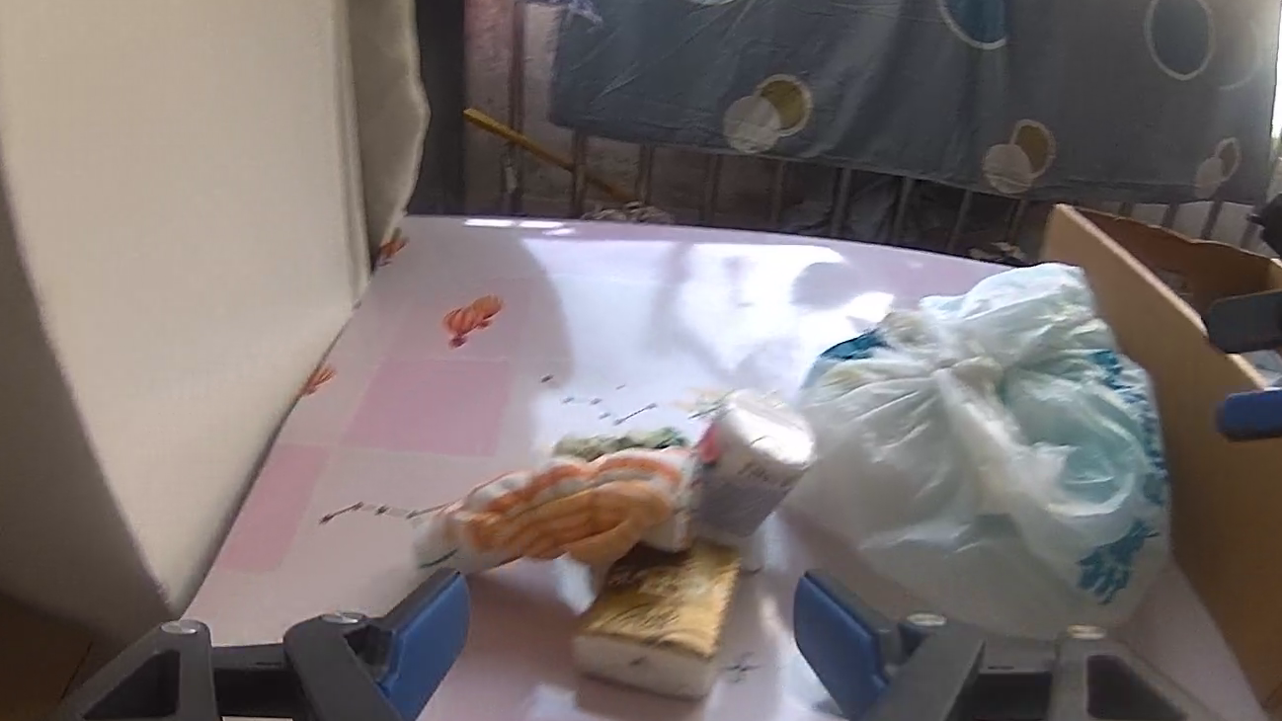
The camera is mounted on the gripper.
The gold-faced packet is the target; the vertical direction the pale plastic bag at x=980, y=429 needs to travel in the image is down.
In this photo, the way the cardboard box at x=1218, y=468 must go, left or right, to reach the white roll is left.
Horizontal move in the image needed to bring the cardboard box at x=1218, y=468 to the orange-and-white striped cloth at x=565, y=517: left.
